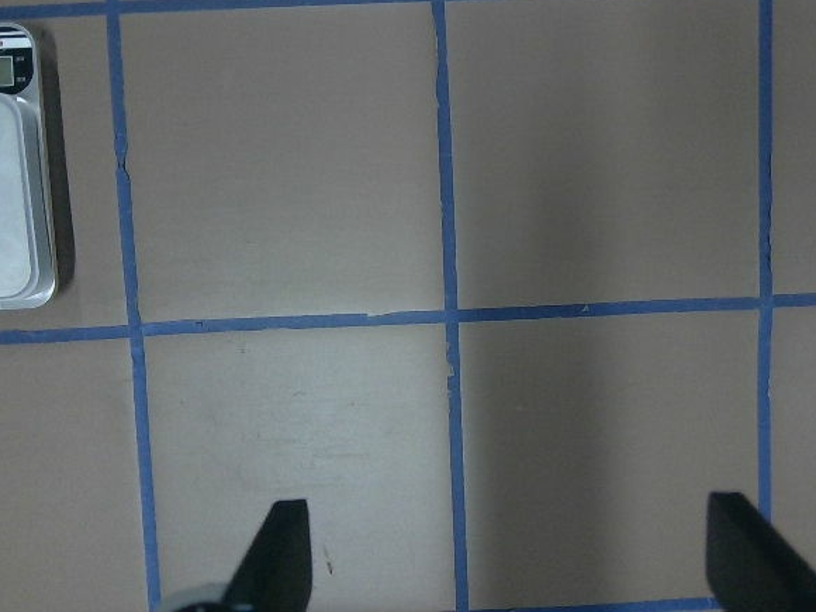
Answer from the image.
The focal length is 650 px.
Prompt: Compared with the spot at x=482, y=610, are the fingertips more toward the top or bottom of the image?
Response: top

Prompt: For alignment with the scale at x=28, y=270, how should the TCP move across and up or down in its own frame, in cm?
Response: left 31.7, then up 2.9

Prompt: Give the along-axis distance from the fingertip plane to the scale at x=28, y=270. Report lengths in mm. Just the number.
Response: 311

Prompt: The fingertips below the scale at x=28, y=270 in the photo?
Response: yes

